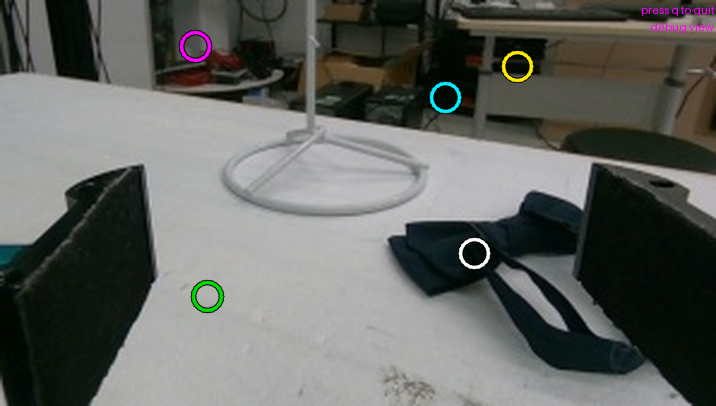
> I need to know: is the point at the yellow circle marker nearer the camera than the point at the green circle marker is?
No.
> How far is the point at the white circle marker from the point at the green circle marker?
0.12 m.
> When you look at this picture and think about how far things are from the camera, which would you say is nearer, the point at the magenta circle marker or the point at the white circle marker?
The point at the white circle marker.
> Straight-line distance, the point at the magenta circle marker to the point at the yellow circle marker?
1.77 m.
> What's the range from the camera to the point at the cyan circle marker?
2.74 m.
